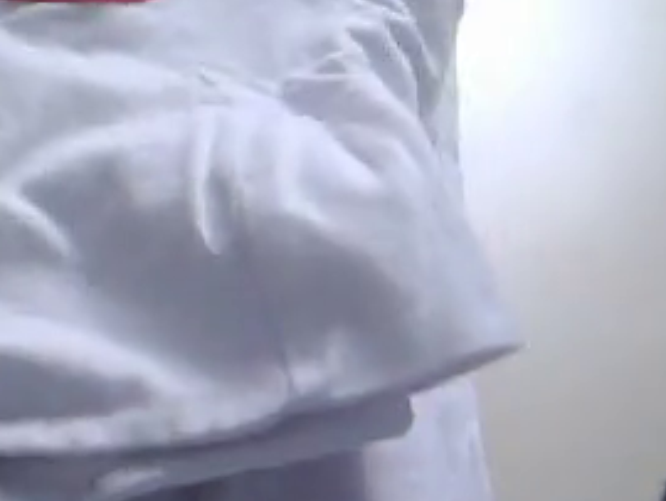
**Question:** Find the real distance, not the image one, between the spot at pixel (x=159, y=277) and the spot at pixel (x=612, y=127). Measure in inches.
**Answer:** Approx. 8.3 inches.

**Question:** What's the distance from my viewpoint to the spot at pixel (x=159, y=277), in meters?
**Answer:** Approx. 0.265 meters.

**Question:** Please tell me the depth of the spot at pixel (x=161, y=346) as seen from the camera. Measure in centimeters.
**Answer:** Approx. 26.2 centimeters.

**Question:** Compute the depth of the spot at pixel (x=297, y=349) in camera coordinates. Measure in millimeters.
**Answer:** Approx. 258 millimeters.

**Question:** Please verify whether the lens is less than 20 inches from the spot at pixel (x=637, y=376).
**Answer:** Yes.

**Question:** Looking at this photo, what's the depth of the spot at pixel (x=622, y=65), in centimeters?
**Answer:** Approx. 44.3 centimeters.

